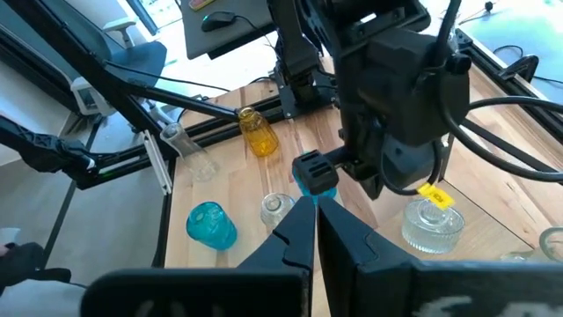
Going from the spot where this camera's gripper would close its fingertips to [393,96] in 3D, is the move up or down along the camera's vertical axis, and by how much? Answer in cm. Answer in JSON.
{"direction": "up", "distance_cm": 6.2}

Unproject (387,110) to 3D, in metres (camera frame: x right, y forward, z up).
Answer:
(0.075, 0.214, 0.036)

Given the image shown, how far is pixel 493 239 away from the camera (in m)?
0.37

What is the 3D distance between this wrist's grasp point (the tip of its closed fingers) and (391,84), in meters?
0.14

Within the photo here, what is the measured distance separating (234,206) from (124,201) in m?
1.70

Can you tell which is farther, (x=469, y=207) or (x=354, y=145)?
(x=469, y=207)

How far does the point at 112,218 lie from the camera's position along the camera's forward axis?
186.8 cm

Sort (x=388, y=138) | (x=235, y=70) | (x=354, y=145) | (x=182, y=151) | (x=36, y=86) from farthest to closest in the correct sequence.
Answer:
(x=36, y=86), (x=235, y=70), (x=182, y=151), (x=354, y=145), (x=388, y=138)

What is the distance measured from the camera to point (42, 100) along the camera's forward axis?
260.5 centimetres

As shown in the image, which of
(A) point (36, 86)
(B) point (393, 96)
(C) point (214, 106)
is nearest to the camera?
(B) point (393, 96)

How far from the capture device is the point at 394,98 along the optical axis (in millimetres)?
200

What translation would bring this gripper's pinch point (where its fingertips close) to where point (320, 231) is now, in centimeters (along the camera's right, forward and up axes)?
(0.0, -2.2, -0.4)

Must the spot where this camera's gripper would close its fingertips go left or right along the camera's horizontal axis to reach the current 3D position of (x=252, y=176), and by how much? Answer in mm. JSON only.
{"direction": "left", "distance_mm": 84}

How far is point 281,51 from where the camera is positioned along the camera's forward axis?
0.54m

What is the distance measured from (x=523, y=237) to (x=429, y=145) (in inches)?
10.99

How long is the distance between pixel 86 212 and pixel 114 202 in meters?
0.23

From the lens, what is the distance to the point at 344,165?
12.89 inches

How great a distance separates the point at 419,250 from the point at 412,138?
0.24 meters

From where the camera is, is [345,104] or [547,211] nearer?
[345,104]

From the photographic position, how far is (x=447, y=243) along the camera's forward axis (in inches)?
14.96

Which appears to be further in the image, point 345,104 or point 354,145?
point 354,145

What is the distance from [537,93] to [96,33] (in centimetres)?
241.2

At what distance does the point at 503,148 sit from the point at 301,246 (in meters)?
0.32

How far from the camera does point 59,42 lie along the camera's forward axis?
0.47 metres

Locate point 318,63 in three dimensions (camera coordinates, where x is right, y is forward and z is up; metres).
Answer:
(0.062, 0.573, 0.190)

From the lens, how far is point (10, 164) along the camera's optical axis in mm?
2760

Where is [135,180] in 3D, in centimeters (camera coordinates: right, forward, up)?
(-108.3, 203.0, -15.5)
